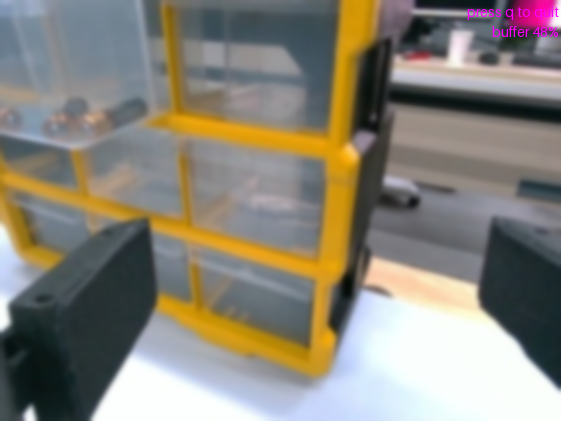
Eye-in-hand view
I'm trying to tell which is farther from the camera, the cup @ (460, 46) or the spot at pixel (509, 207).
the spot at pixel (509, 207)

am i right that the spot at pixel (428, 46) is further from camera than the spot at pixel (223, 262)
yes

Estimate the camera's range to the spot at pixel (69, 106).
21 cm

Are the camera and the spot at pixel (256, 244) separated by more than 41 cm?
no

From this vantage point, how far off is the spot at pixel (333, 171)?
23 cm

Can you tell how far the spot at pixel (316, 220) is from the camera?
26 cm

